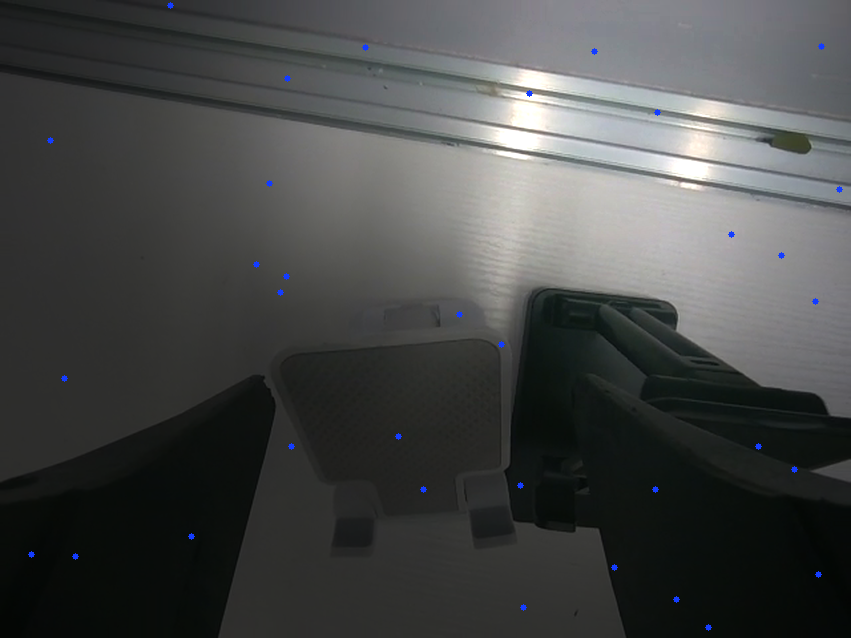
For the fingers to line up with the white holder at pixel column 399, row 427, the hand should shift 0.3 inches left.
